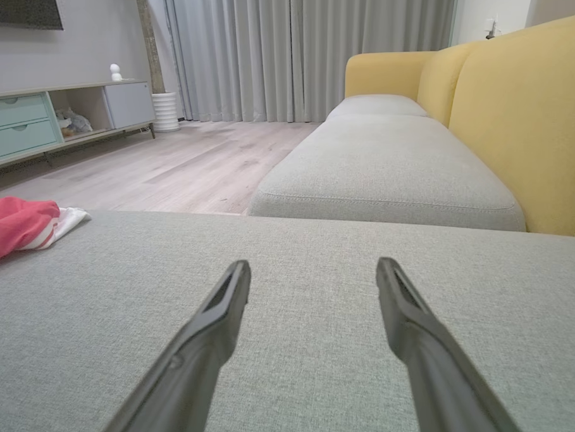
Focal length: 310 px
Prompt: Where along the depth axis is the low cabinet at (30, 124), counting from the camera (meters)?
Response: 1.97

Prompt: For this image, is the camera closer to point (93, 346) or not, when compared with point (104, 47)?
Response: Yes

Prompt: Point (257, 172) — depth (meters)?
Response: 1.95

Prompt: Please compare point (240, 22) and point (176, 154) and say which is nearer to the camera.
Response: point (176, 154)

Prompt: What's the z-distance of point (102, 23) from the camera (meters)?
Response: 2.85

